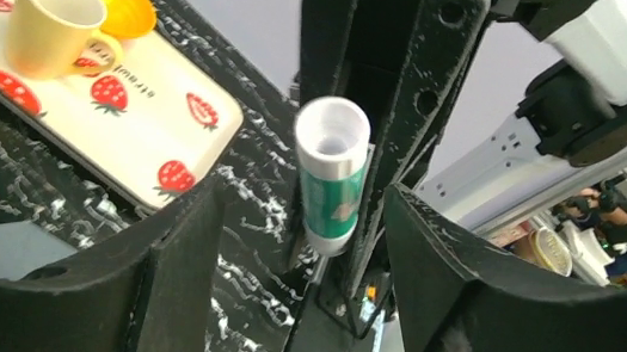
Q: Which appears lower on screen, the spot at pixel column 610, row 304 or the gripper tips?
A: The spot at pixel column 610, row 304 is lower in the photo.
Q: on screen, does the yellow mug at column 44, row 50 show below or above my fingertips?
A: The yellow mug at column 44, row 50 appears above the fingertips in the image.
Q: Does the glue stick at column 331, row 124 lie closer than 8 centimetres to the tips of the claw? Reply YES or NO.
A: YES
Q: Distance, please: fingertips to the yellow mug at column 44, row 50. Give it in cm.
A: Something like 44.3 centimetres.
